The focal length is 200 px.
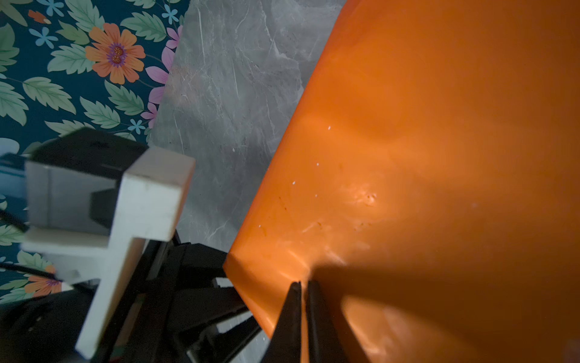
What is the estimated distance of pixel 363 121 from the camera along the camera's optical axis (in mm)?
84

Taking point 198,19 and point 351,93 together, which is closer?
point 351,93

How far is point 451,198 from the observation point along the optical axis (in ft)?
0.22

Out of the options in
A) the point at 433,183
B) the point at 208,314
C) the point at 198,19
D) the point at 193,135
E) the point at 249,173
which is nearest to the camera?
the point at 433,183

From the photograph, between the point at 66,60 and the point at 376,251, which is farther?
the point at 66,60

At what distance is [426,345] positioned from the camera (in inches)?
2.73

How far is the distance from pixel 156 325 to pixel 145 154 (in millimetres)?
76

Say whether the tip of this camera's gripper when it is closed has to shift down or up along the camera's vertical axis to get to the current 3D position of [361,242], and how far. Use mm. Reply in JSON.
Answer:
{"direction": "up", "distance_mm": 24}

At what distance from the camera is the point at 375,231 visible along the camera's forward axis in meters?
0.08

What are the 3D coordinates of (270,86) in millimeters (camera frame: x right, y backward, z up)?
(-40, -245, 101)

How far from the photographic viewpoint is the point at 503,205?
60mm

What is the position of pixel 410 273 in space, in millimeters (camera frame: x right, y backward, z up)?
(39, -75, -34)

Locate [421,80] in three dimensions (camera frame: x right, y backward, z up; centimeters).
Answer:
(4.2, -7.2, 3.2)

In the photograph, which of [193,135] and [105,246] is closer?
[105,246]

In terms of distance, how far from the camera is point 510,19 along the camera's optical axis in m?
0.06

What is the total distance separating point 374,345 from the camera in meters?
0.07

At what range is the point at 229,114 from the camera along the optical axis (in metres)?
0.29

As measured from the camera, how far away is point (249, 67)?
0.27 m

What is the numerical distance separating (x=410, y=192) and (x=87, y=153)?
4.42 inches

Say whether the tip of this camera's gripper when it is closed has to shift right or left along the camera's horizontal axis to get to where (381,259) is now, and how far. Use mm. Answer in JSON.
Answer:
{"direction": "right", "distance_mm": 32}

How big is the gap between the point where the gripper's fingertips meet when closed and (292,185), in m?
0.05

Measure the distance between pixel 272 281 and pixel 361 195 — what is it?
0.07m

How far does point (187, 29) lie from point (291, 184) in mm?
472

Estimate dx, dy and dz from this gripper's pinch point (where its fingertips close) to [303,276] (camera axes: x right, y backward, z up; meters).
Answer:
(0.001, -0.003, 0.005)

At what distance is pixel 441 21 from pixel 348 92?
0.123ft

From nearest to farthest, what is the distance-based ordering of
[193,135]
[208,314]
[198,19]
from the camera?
[208,314] → [193,135] → [198,19]

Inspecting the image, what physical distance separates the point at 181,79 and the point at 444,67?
1.499ft
